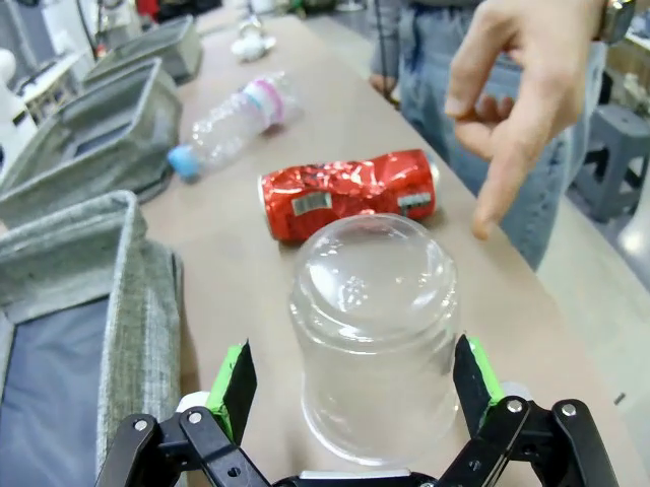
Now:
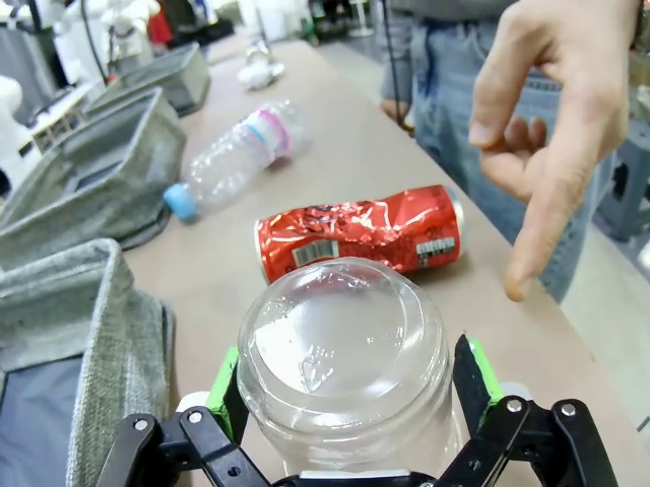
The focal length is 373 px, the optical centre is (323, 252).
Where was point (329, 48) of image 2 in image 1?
[317, 21]
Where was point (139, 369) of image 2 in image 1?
[158, 302]
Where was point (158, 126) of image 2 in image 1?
[159, 94]
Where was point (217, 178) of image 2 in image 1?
[217, 141]
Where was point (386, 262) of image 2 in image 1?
[372, 211]
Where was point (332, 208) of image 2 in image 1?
[325, 167]
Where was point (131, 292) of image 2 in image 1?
[143, 240]
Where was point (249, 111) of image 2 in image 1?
[245, 81]
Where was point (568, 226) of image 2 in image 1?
[541, 196]
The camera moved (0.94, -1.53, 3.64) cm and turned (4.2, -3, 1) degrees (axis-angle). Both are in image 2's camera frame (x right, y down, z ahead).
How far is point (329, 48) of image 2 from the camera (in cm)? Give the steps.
Same point in image 1: (317, 21)
Lens distortion: too large to triangulate
Estimated depth ≈ 452.4 cm
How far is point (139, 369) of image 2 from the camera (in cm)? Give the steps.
Same point in image 1: (158, 302)
Lens distortion: too large to triangulate
Estimated depth ≈ 18.1 cm
